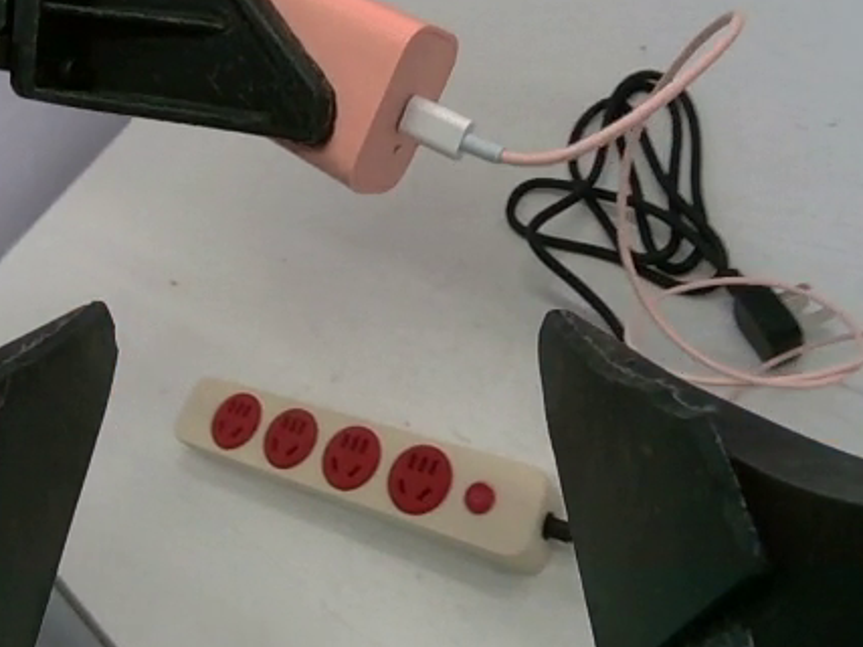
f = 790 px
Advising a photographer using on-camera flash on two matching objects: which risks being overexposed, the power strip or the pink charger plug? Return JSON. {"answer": "the pink charger plug"}
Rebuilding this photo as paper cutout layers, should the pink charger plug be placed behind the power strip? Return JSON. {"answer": "no"}
